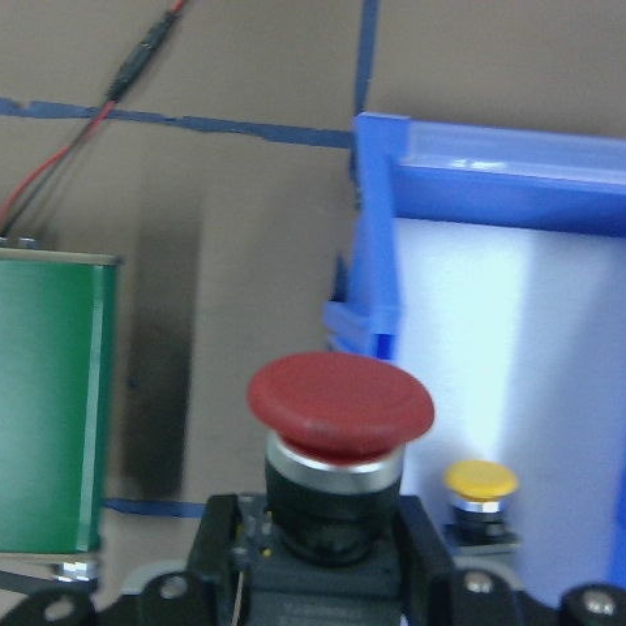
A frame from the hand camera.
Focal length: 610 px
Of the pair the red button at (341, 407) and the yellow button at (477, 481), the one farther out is the yellow button.
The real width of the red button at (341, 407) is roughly 39 millimetres.
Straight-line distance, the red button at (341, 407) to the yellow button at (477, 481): 241 millimetres.
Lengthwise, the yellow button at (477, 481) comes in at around 39 millimetres.
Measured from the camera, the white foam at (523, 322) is 352 millimetres away.
